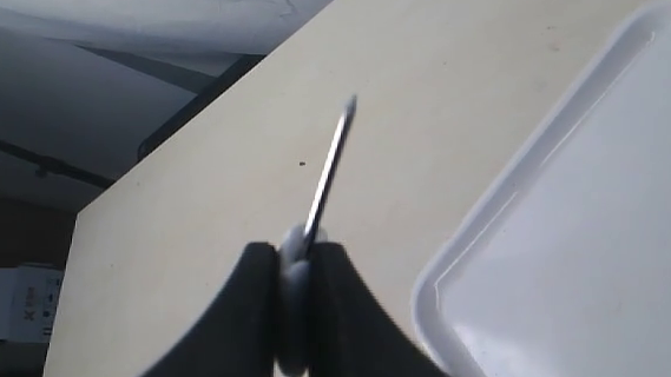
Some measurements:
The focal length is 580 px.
<question>Which direction and how far sideways to align the fingertips with the white tray near column 544, row 306? (Unit: inches) Answer in a sentence.</question>
<answer>The TCP must translate sideways to align with the white tray near column 544, row 306, by 5.7 inches to the right.</answer>
<question>In the gripper frame, how far must I translate up or down so I'm aligned with the white tray near column 544, row 306? (Unit: inches) Answer in a sentence.</question>
<answer>In the gripper frame, the vertical correction needed to align with the white tray near column 544, row 306 is 5.5 inches down.</answer>
<question>Along the gripper's pointing direction, how far is the fingertip plane from the white tray near column 544, row 306? (Unit: inches) Answer in a sentence.</question>
<answer>To be level with the white tray near column 544, row 306, the gripper must still advance 6.9 inches.</answer>
